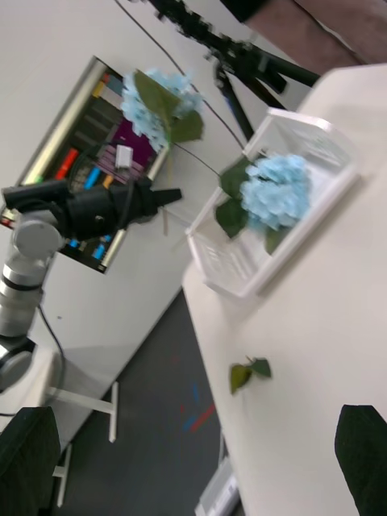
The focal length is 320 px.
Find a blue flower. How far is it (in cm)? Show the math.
Position in the image: (276, 192)
Endpoints: (271, 158), (279, 227)
Apparent size = √((279 − 271)² + (227 − 158)²) = 69 px
Physical size ≈ 14.3 cm
Distance = focal length × physical size ÷ apparent size = 320 × 14.3 ÷ 69 = 66.3 cm
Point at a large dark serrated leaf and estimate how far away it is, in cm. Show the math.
Position in the image: (231, 218)
Endpoints: (222, 203), (240, 229)
Apparent size = √((240 − 222)² + (229 − 203)²) = 32 px
Physical size ≈ 7.5 cm
Distance = focal length × physical size ÷ apparent size = 320 × 7.5 ÷ 32 = 75.0 cm
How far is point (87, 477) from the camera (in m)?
2.81
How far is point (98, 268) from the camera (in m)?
1.89
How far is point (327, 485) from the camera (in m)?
0.39
